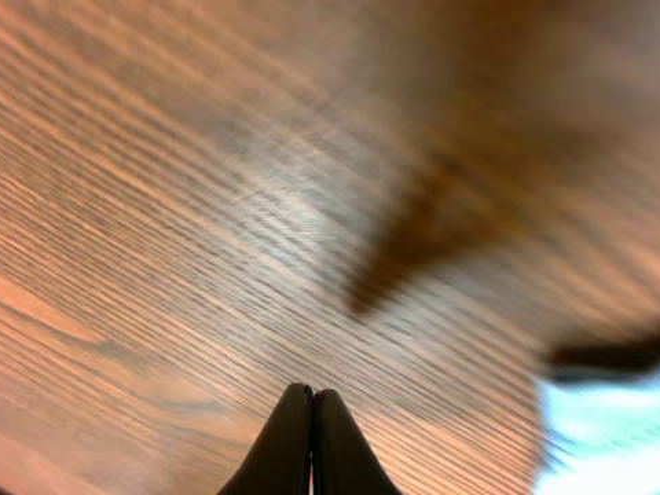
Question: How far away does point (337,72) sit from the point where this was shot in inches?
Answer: roughly 3.0 in

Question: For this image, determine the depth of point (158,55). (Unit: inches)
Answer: roughly 3.3 in

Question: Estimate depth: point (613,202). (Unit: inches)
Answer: roughly 3.0 in

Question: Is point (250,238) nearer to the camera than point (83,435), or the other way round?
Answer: point (250,238)

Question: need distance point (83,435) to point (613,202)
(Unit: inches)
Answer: roughly 8.0 in

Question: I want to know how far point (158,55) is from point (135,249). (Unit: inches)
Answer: roughly 2.0 in

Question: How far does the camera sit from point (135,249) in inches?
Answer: roughly 4.5 in

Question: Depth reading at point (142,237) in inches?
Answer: roughly 4.3 in

